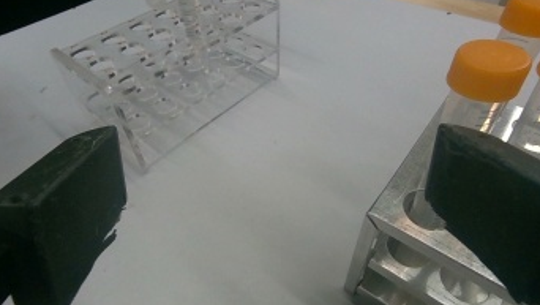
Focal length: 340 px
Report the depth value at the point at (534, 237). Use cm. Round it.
7 cm
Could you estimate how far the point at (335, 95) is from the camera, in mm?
301 mm
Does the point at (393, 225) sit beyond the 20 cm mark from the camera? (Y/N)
N
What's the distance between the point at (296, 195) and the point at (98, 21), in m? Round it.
0.35 m
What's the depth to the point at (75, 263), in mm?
67 mm
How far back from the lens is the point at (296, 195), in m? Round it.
0.23 m
